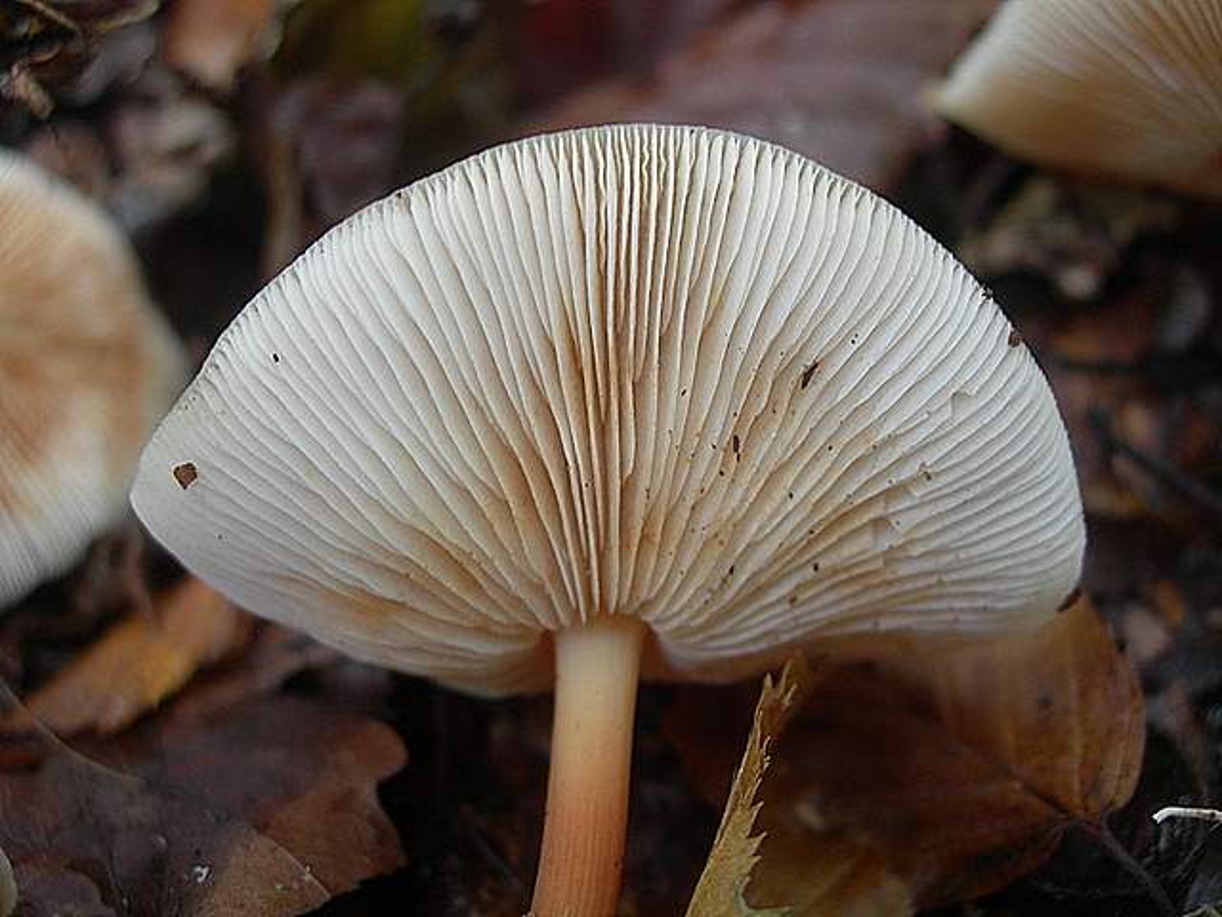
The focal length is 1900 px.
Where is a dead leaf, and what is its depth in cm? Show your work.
Location: (955, 759)
Opposite edges: (703, 782), (1138, 705)
Size in pixels = √((1138 − 703)² + (782 − 705)²) = 442 px
True size ≈ 3.2 cm
Depth = focal length × true size ÷ size in pixels = 1900 × 3.2 ÷ 442 = 13.8 cm
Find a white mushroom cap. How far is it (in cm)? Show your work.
Location: (621, 417)
Opposite edges: (163, 425), (1056, 417)
Size in pixels = √((1056 − 163)² + (425 − 417)²) = 893 px
True size ≈ 5.6 cm
Depth = focal length × true size ÷ size in pixels = 1900 × 5.6 ÷ 893 = 11.9 cm
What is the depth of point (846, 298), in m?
0.113
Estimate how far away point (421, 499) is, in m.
0.121
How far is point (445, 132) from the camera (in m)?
0.195
